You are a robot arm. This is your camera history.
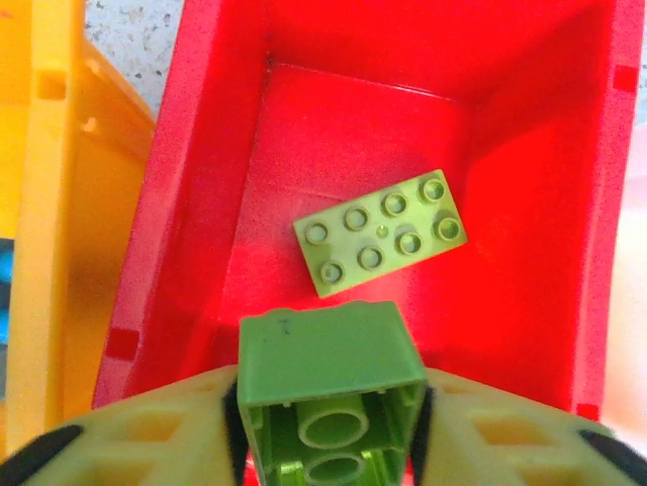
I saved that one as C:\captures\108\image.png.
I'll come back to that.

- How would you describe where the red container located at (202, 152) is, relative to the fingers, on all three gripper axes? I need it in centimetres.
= left: 3.4, then up: 4.7, then forward: 3.6
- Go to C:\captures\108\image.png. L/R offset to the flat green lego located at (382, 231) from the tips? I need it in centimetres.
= right: 2.0
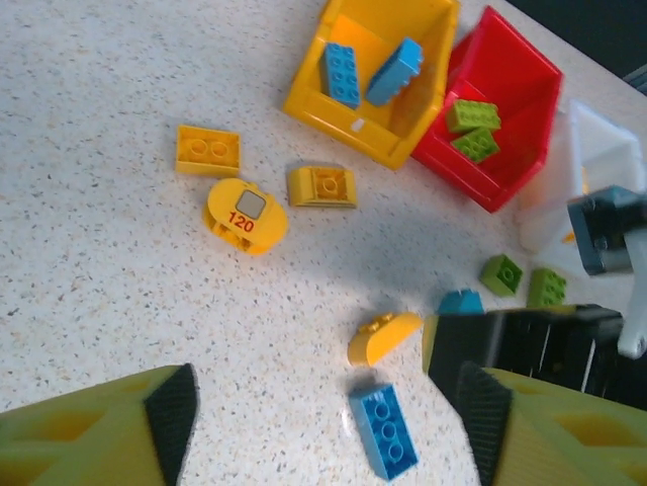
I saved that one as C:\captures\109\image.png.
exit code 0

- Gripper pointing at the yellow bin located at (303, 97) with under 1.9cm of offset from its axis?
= No.
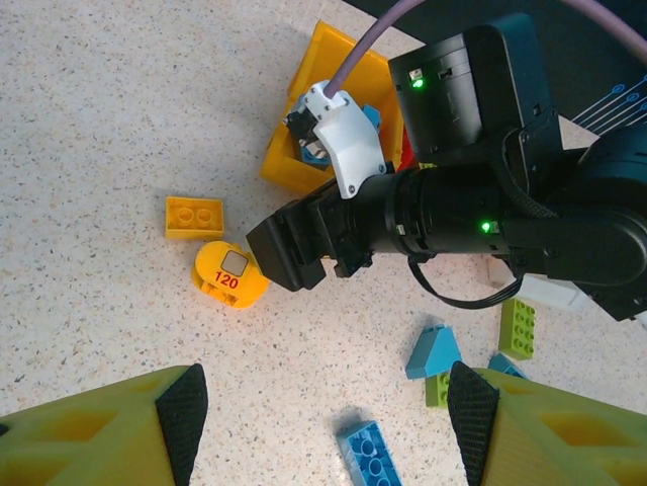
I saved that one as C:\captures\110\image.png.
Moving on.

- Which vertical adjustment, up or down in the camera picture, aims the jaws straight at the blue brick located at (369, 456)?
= down
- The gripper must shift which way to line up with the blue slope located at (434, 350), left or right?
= right
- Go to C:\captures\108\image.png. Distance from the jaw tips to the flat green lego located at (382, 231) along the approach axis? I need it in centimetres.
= 6.9
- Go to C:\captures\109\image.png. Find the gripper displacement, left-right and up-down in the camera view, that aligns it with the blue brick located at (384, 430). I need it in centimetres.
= right: 4.5, then down: 20.1
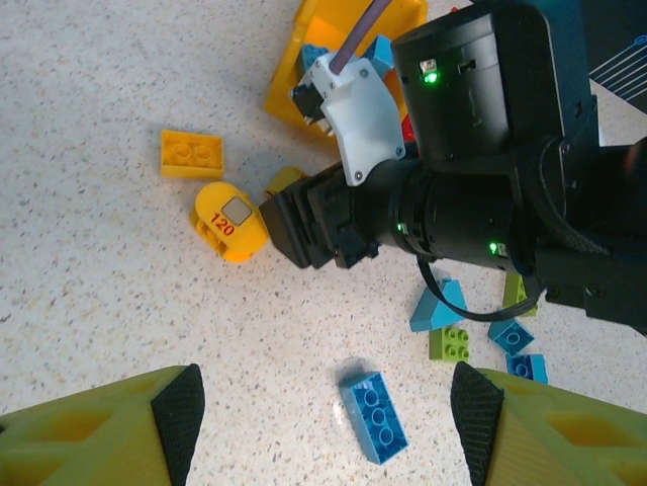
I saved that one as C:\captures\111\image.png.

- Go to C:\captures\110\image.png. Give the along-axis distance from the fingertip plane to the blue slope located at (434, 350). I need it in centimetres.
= 22.3
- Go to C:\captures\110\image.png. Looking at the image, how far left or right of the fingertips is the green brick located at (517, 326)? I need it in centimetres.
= right: 21.5
